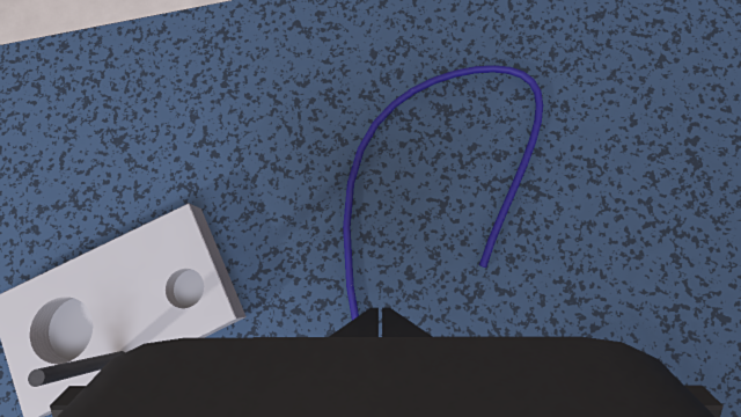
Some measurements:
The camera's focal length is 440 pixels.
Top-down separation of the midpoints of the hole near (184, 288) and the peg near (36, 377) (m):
0.05 metres
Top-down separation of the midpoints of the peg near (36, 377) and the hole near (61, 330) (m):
0.04 metres
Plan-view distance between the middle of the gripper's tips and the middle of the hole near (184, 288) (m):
0.11 metres
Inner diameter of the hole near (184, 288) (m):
0.02 metres
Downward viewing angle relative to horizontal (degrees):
79 deg
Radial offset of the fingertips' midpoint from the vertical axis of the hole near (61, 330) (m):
0.18 metres
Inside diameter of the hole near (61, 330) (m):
0.04 metres
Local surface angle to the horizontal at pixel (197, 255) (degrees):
0 deg
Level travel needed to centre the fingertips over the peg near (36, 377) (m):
0.15 metres
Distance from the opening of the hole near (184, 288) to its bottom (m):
0.01 metres
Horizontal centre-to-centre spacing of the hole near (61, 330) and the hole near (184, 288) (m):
0.07 metres
